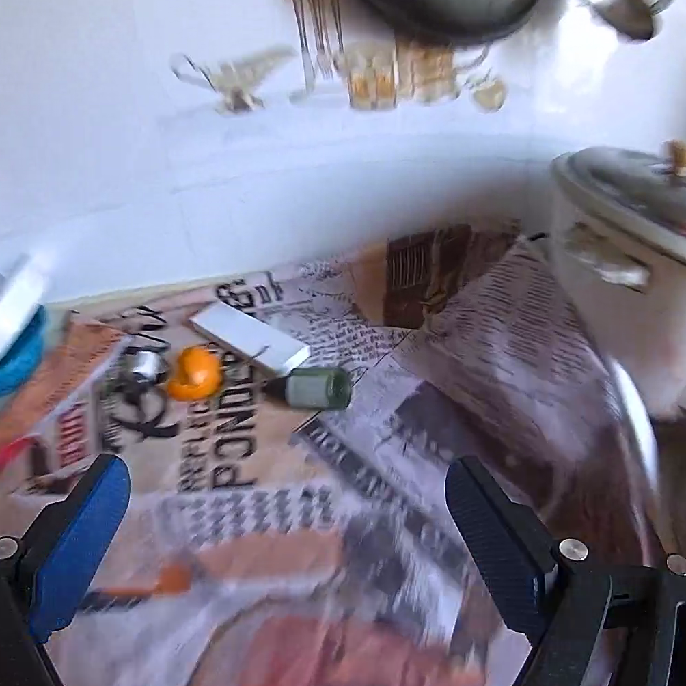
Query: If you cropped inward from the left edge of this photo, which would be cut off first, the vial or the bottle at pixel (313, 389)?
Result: the vial
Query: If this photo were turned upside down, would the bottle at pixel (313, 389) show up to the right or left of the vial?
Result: left
